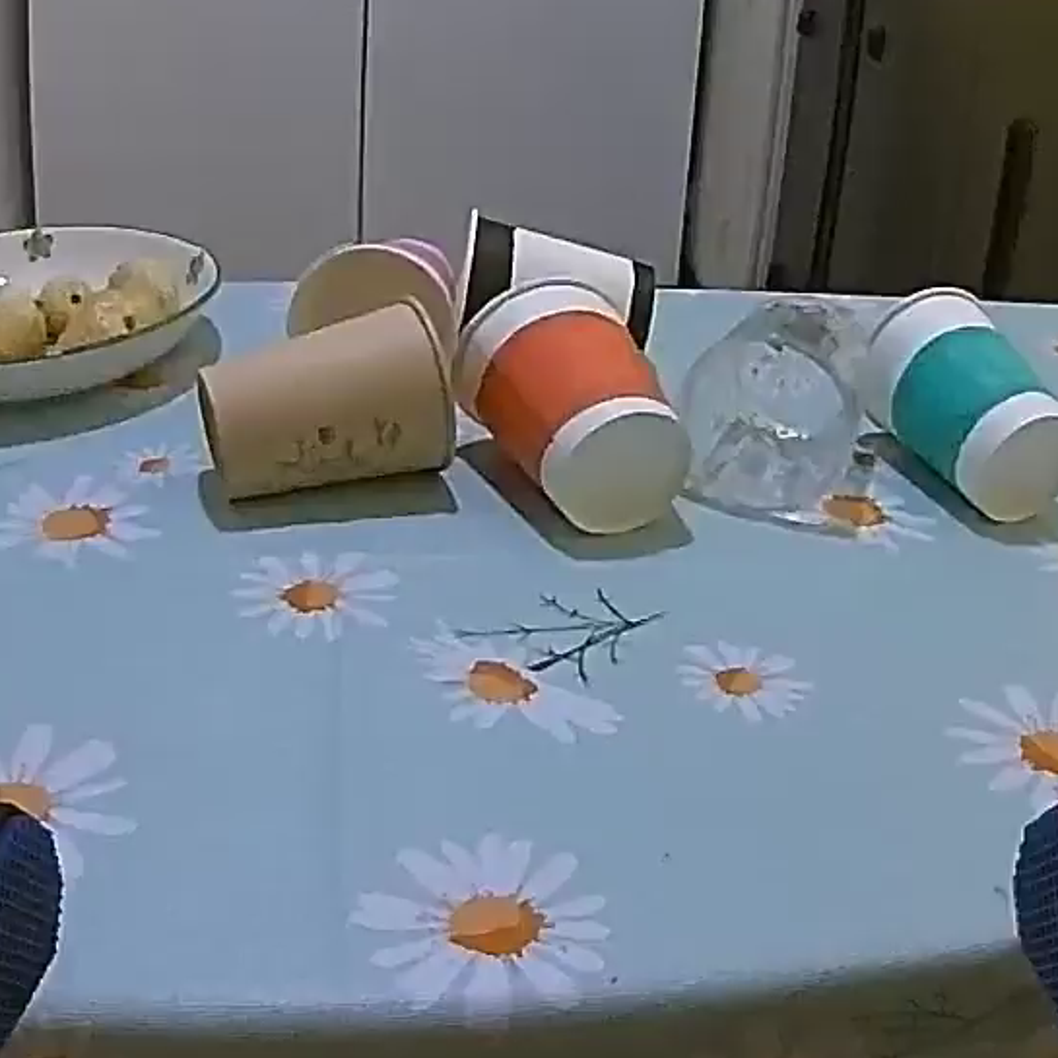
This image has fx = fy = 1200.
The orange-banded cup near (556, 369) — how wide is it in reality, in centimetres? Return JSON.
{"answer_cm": 6.5}
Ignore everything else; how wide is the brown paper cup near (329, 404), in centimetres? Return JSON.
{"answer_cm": 5.7}
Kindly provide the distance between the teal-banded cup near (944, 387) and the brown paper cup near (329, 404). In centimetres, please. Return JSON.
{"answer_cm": 25.3}
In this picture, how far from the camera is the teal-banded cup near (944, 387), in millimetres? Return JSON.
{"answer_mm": 486}
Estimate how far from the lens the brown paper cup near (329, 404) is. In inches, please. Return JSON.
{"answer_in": 17.2}
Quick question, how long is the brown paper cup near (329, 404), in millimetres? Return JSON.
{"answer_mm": 92}
